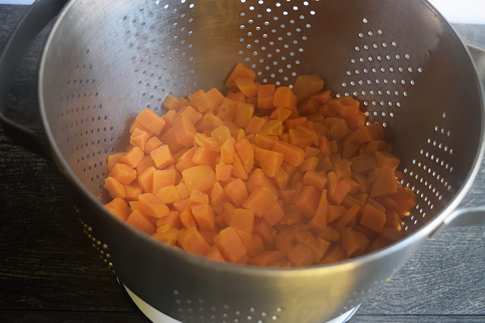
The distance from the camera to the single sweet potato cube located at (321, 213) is 42.4 centimetres.
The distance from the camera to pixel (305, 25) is 45.8 centimetres.
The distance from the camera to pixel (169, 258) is 30.5 centimetres.
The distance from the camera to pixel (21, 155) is 46.7 centimetres.
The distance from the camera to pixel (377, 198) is 44.3 centimetres.
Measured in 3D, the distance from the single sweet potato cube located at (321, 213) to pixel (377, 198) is 4.2 centimetres.
